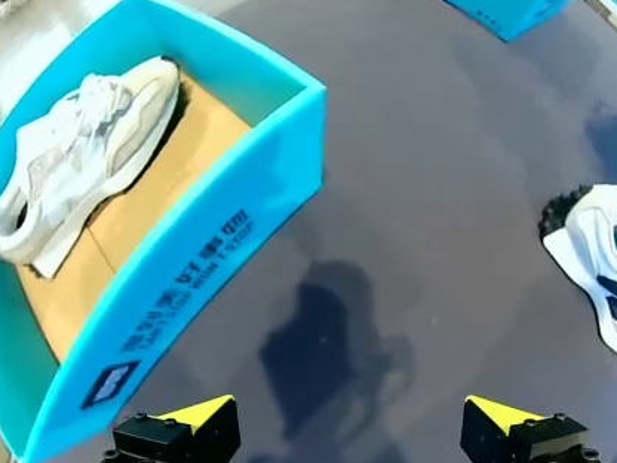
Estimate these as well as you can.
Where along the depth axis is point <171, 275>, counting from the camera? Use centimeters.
18.8 centimeters
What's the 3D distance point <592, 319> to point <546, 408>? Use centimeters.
12.9 centimeters
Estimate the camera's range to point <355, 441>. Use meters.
0.242 meters
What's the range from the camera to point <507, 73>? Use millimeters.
352 millimeters
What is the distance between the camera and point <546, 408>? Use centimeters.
23.3 centimeters
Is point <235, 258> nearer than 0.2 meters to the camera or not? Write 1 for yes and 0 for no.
0
